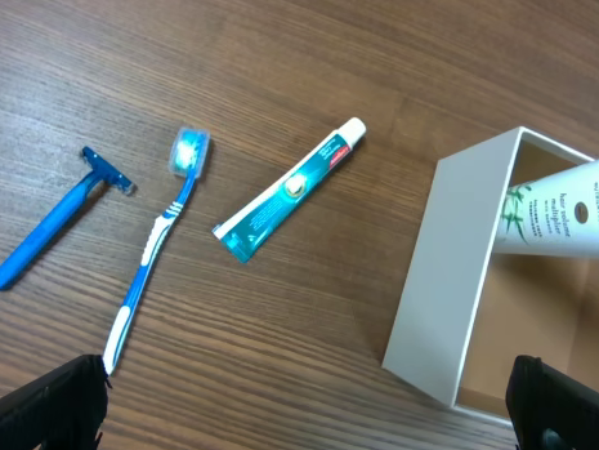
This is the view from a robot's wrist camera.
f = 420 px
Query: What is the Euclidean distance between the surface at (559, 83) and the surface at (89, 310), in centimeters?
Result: Around 46.5 cm
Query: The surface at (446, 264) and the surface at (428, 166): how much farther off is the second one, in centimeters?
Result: Around 6.9 cm
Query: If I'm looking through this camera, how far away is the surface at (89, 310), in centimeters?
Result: Around 29.6 cm
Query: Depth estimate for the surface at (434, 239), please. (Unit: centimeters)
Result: Around 32.3 cm
